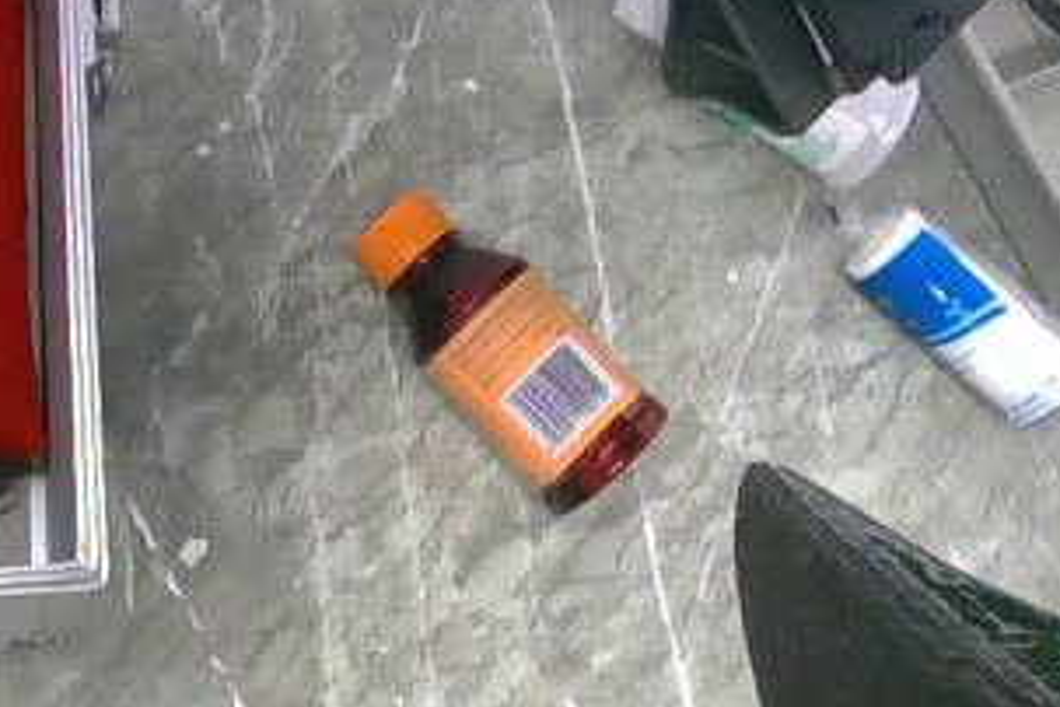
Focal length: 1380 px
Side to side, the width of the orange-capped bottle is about 1.6 inches.
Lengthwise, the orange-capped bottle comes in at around 3.9 inches.
